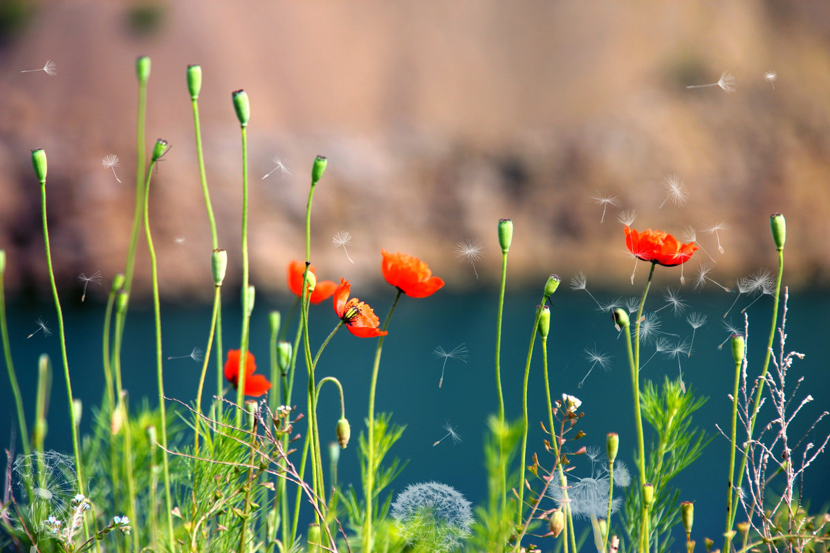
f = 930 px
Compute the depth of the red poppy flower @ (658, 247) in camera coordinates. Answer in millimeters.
The red poppy flower @ (658, 247) sits about 557mm away.
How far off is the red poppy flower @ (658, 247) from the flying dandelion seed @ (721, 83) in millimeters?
Close to 133mm.
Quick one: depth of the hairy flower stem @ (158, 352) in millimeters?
Around 604mm.
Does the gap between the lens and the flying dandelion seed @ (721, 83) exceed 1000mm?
no
